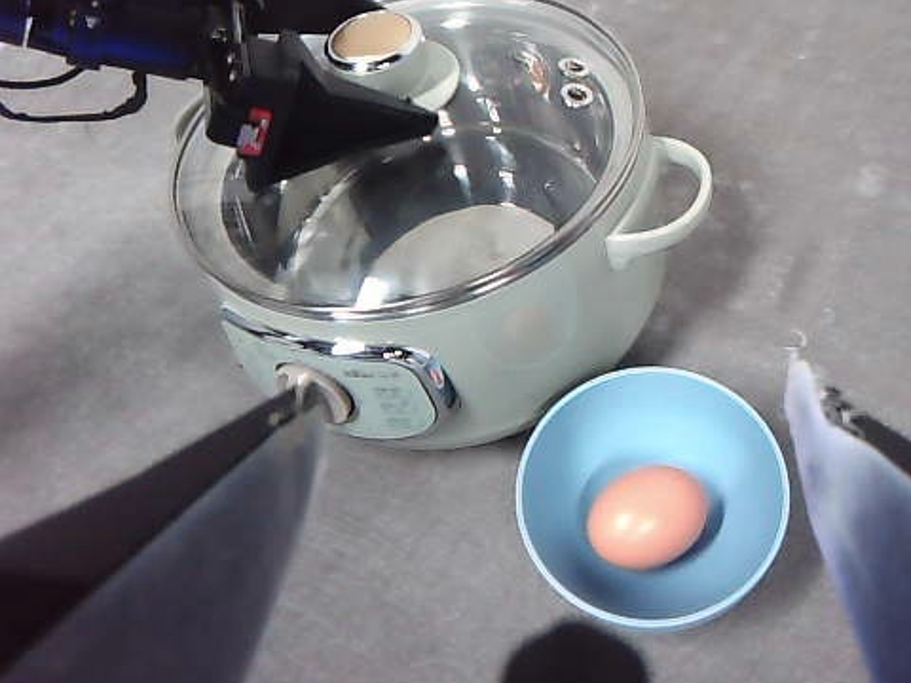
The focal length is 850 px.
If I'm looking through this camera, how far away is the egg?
The image puts the egg at a depth of 38.5 cm.
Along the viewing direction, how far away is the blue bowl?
As far as I can tell, the blue bowl is 41.6 cm from the camera.
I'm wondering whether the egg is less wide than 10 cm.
yes
